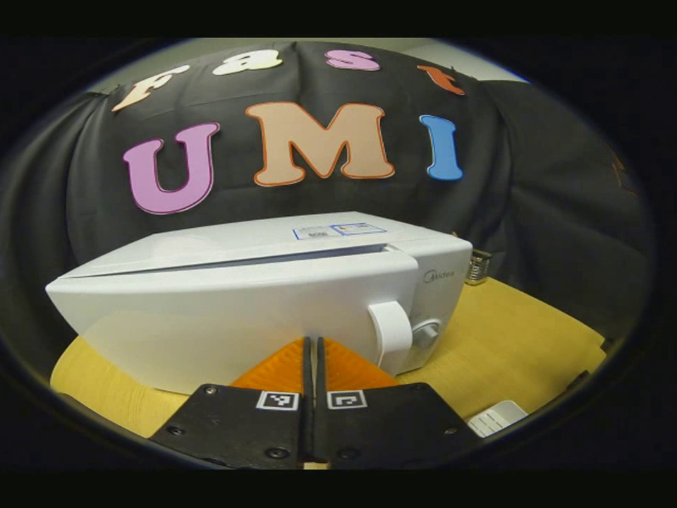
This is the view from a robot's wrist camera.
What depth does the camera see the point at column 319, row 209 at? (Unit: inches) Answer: 22.0 in
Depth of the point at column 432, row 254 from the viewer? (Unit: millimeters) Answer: 158 mm
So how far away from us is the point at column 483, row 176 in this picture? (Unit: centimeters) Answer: 63.0 cm
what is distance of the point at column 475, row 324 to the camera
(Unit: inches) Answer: 14.0 in
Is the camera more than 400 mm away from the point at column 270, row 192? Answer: Yes
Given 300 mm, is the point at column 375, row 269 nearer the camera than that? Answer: Yes
